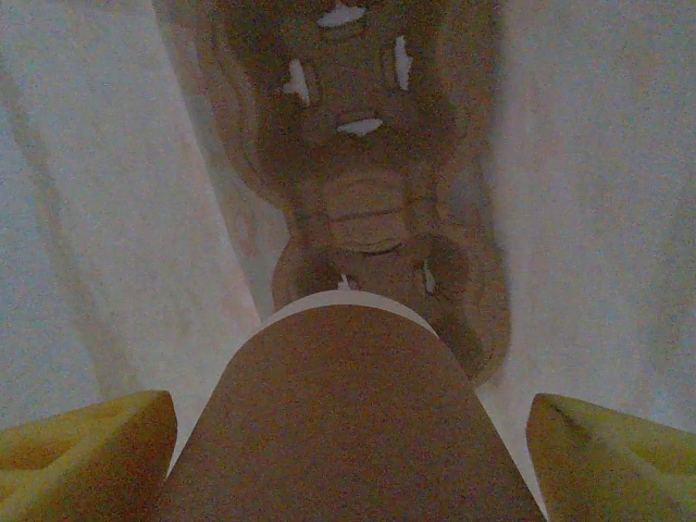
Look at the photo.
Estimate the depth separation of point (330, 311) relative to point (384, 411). about 28 mm
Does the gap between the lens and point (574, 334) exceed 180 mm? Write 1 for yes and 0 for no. 1
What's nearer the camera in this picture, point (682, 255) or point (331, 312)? point (331, 312)
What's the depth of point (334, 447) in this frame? about 62 mm
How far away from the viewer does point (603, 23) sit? about 182 mm
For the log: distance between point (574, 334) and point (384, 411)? about 223 mm
